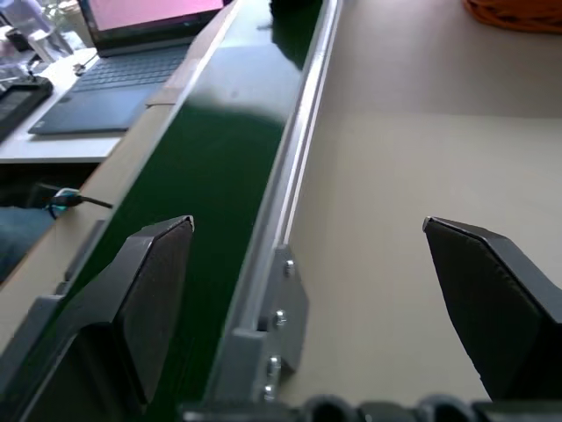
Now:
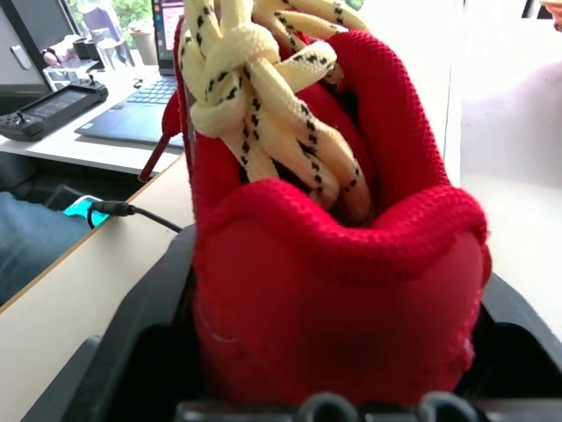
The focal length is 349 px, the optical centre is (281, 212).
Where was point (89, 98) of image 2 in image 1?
[34, 96]
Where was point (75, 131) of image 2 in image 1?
[29, 131]
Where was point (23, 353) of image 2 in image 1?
out of view
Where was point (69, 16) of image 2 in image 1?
out of view
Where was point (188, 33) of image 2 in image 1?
out of view
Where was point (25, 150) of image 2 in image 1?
out of view
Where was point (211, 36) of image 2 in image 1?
out of view
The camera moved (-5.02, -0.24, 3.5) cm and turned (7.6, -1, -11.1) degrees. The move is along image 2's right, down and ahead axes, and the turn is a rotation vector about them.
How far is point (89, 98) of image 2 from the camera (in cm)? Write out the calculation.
In image 1: (34, 96)
Lens distortion: small
With the camera's turn undone = (34, 96) rotated by (-7.6, 1, 11.1) degrees = (74, 104)
Parallax in x = 74 − 89 = -15 px
Pixels from centre = 74 − 281 = -207 px
Depth = (focal length × move right − pixels from centre × move ahead) ÷ parallax = (349 × (-5.02) − (-207) × 3.5) ÷ (-15) = (-1751.98 − (-724.5)) ÷ (-15) = -1027.48 ÷ (-15) = 68.5 cm
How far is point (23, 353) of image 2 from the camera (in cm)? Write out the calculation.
In image 1: out of view, so can't triangulate
Depth ≈ 18.0 cm
